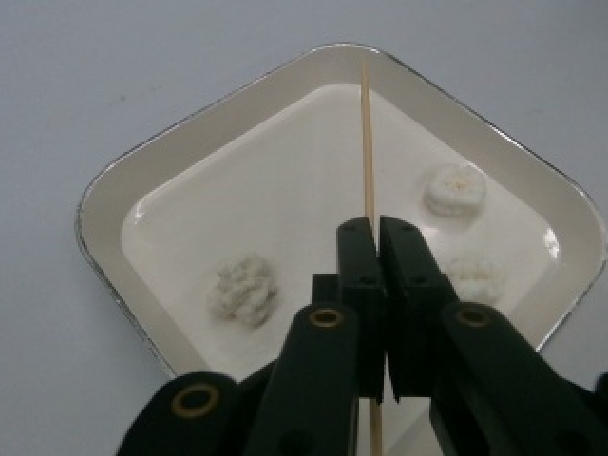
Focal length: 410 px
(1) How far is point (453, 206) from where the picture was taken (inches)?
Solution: 6.1 inches
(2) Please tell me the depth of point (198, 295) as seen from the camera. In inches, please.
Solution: 5.9 inches
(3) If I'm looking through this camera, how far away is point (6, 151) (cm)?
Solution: 18.7 centimetres
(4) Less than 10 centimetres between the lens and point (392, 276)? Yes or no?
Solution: yes
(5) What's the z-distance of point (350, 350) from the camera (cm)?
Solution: 6.2 centimetres
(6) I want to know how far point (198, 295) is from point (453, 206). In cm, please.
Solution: 10.0 centimetres
